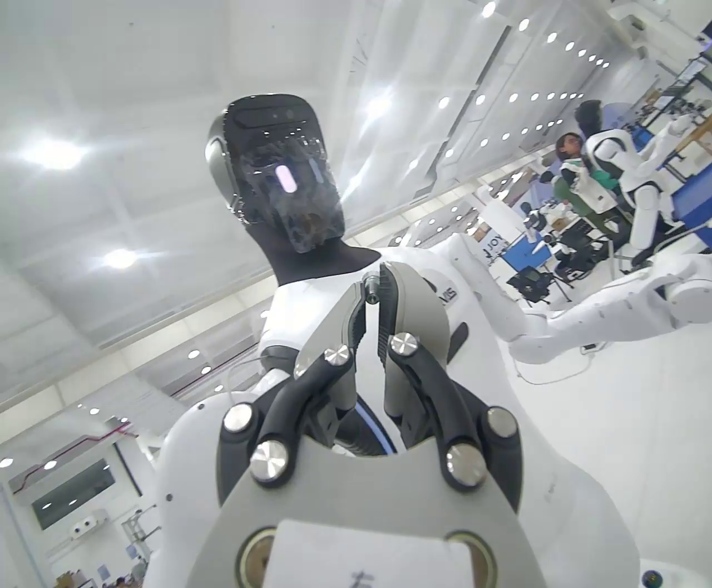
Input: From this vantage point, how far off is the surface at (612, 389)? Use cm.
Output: 171.6
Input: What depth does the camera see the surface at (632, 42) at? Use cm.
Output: 474.7
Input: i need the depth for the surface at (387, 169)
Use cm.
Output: 498.7
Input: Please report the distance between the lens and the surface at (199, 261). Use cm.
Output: 371.6
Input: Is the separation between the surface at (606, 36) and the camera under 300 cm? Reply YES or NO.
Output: NO
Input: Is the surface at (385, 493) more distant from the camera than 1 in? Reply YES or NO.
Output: YES
